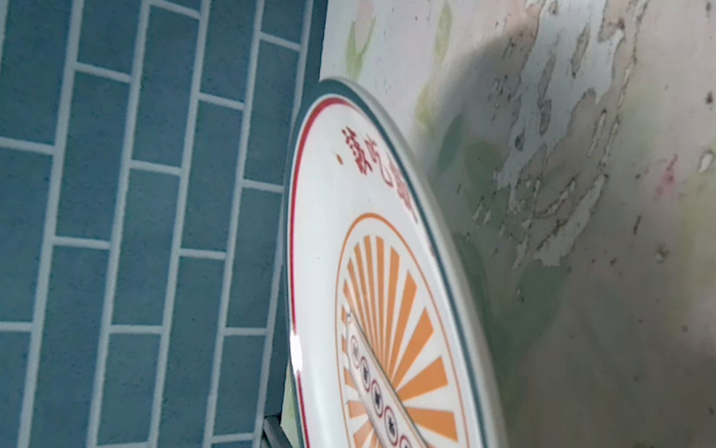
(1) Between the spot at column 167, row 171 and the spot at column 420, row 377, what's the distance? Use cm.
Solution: 40.8 centimeters.
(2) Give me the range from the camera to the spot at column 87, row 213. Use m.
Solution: 0.482 meters.
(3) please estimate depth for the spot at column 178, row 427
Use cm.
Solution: 50.2 centimeters.
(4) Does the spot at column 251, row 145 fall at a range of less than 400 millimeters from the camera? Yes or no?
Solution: No.
